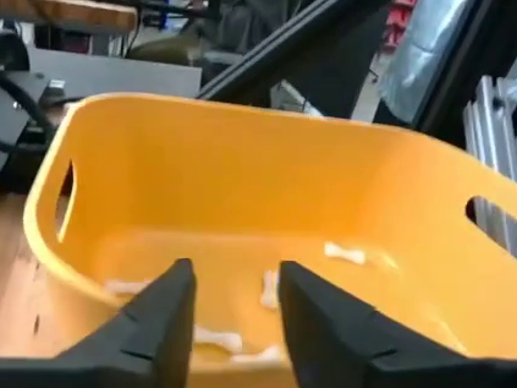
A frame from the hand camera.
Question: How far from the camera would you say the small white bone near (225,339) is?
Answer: Looks like 17.8 centimeters.

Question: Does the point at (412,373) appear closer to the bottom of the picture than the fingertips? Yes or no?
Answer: Yes.

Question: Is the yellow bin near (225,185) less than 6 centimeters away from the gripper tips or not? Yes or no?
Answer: no

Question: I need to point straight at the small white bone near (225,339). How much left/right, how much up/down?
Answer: Shift it 0.1 centimeters to the left and 5.9 centimeters down.

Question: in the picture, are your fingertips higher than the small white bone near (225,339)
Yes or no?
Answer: Yes.

